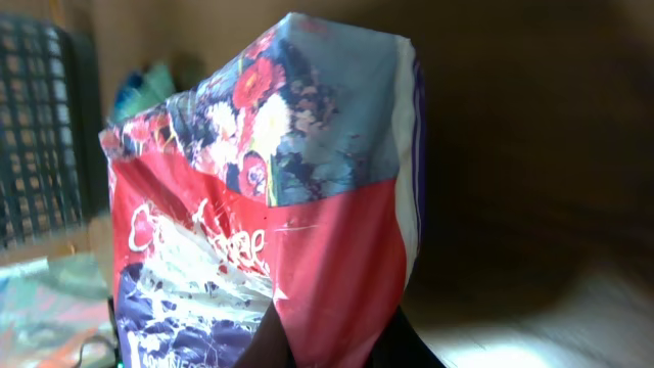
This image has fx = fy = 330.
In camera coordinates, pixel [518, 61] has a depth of 0.091 m.
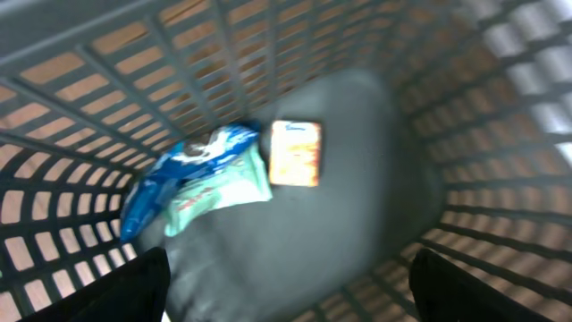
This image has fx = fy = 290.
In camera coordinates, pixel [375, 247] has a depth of 0.346 m.
